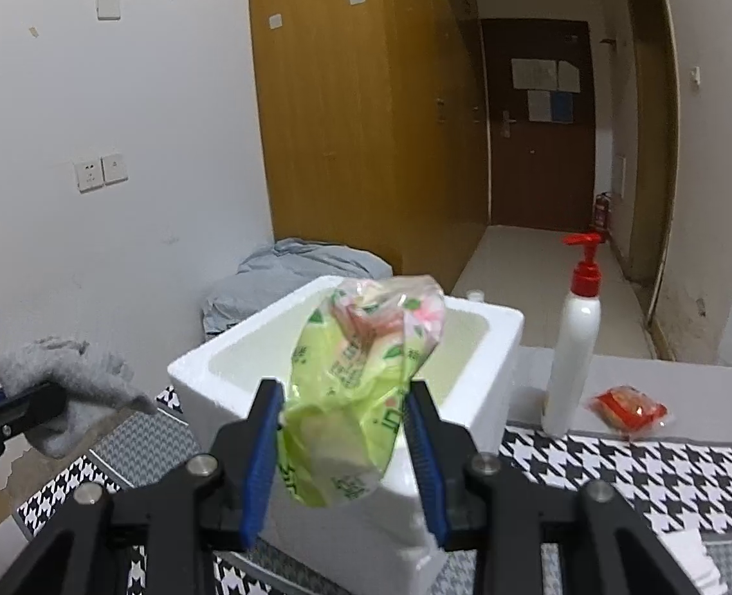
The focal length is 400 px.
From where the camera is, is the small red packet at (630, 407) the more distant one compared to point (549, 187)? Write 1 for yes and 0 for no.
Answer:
0
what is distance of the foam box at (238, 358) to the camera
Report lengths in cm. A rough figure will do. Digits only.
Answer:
26
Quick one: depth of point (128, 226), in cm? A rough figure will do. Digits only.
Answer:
102
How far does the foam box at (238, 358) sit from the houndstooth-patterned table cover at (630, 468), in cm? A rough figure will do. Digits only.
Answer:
37
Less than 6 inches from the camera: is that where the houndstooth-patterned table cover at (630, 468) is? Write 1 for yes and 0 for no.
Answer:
0
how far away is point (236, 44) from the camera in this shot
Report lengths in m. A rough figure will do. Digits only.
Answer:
1.26
